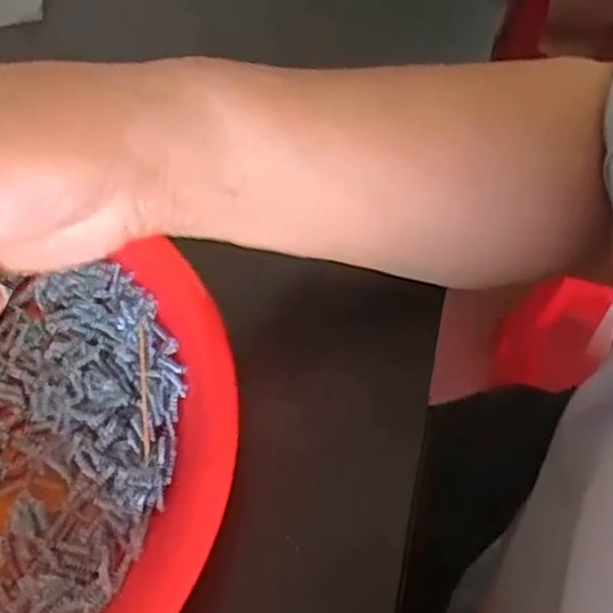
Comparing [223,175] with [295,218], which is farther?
[295,218]

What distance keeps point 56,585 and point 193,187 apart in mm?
141

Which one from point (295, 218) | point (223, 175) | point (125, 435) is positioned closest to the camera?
point (223, 175)

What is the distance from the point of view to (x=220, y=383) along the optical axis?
29.5 centimetres

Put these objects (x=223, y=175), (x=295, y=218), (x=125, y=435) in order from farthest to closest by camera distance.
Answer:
(x=125, y=435) → (x=295, y=218) → (x=223, y=175)

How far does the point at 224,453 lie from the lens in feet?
0.93

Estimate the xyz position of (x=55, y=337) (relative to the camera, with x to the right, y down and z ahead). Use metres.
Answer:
(-0.102, 0.013, 0.314)

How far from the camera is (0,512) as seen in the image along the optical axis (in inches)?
11.07

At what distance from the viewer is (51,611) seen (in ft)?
0.86

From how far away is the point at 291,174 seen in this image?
0.807ft

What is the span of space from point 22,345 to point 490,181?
194 mm

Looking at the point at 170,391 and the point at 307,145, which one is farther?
the point at 170,391

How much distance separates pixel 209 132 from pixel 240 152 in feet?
0.04

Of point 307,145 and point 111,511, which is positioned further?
point 111,511

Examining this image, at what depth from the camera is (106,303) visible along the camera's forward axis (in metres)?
0.32

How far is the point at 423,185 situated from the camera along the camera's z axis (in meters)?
0.27

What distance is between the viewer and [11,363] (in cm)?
30.9

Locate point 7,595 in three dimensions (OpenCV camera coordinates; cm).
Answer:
(-10.1, 9.6, 26.8)

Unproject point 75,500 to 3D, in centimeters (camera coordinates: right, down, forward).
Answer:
(-8.3, 6.9, 28.3)

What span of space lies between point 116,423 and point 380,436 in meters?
0.15

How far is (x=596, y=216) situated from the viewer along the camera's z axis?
31.0cm

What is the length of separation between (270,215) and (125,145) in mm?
67

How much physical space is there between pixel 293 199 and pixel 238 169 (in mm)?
26
